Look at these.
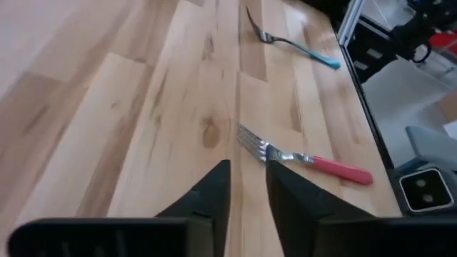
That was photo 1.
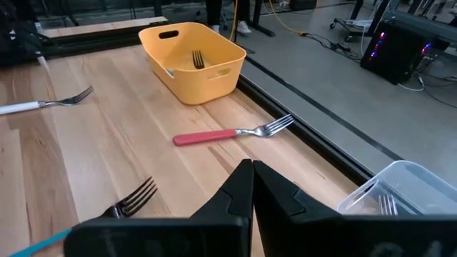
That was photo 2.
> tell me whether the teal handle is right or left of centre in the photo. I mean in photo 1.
right
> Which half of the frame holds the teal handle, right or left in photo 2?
left
